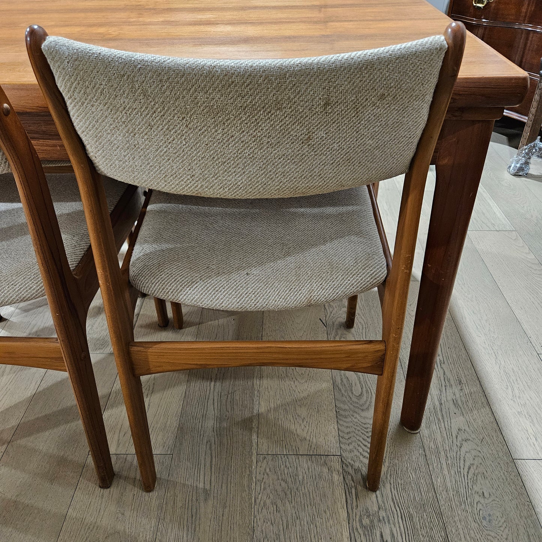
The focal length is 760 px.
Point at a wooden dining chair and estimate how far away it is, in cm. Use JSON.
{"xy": [251, 195], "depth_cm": 97.1}
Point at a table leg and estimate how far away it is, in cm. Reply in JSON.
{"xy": [442, 254], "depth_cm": 117.0}
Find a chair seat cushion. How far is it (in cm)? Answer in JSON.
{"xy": [258, 249], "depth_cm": 116.0}
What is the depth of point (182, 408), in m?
1.442
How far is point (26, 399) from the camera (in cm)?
146.5
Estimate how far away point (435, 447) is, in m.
1.361
